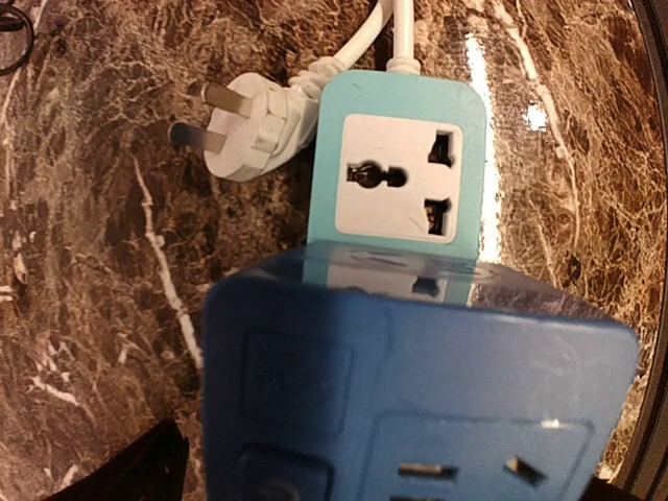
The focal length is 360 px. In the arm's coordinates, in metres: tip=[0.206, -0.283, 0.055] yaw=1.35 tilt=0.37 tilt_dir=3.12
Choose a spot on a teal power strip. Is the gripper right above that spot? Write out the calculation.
Teal power strip: at (358, 93)
Spot straight below the gripper: (341, 383)
Offset right in the image: about 0.009 m
Offset up in the image: about 0.098 m
Image right, in the arm's axes = (cos(yaw), sin(yaw)) = (cos(1.35), sin(1.35)) = (0.219, 0.976)
Image up, in the arm's axes = (-sin(yaw), cos(yaw)) = (-0.976, 0.219)
Move = offset right * image right + offset up * image up = 0.009 * (0.219, 0.976) + 0.098 * (-0.976, 0.219) = (-0.094, 0.030) m
Target = tip + move = (0.206, -0.283) + (-0.094, 0.030) = (0.112, -0.253) m
Distance to move = sqrt((-0.094)^2 + 0.030^2) = 0.099 m
Lined up (within 0.02 m)? 0.099 >= 0.02, so no
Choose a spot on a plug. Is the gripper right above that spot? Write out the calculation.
Plug: at (263, 120)
Spot straight below the gripper: (341, 383)
Offset right in the image: about -0.018 m
Offset up in the image: about 0.091 m
Image right, in the arm's axes = (cos(yaw), sin(yaw)) = (cos(1.35), sin(1.35)) = (0.219, 0.976)
Image up, in the arm's axes = (-sin(yaw), cos(yaw)) = (-0.976, 0.219)
Move = offset right * image right + offset up * image up = -0.018 * (0.219, 0.976) + 0.091 * (-0.976, 0.219) = (-0.093, 0.002) m
Target = tip + move = (0.206, -0.283) + (-0.093, 0.002) = (0.113, -0.281) m
Distance to move = sqrt((-0.093)^2 + 0.002^2) = 0.093 m
Lined up (within 0.02 m)? 0.093 >= 0.02, so no
